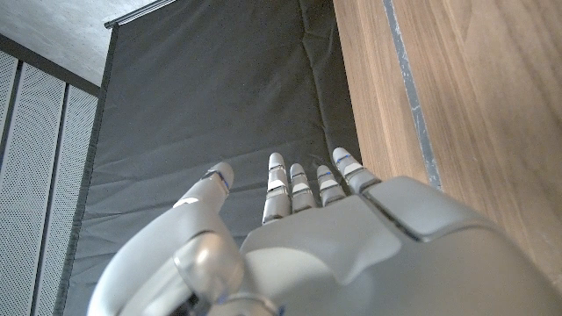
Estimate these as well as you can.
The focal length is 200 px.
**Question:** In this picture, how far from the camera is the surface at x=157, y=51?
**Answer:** 727 millimeters

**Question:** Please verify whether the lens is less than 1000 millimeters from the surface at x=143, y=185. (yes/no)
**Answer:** yes

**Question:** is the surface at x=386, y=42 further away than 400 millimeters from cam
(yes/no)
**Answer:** no

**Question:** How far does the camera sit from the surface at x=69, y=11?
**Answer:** 863 millimeters

